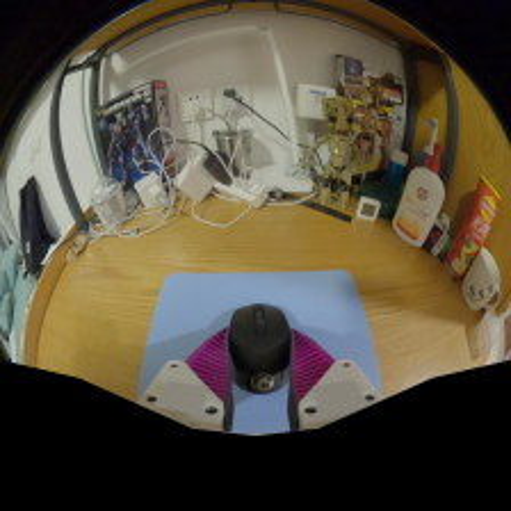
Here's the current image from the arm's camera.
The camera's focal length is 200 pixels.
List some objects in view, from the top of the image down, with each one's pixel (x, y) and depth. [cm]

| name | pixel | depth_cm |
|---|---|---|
| gold robot figurine | [338, 112] | 29.0 |
| metal mesh pen holder | [240, 142] | 36.7 |
| model kit box | [131, 144] | 35.8 |
| white power adapter | [195, 181] | 36.8 |
| white power adapter | [149, 188] | 38.3 |
| white power strip | [254, 199] | 35.5 |
| small white digital thermometer | [368, 208] | 33.7 |
| white cable | [133, 231] | 34.5 |
| blue mouse pad | [325, 306] | 22.6 |

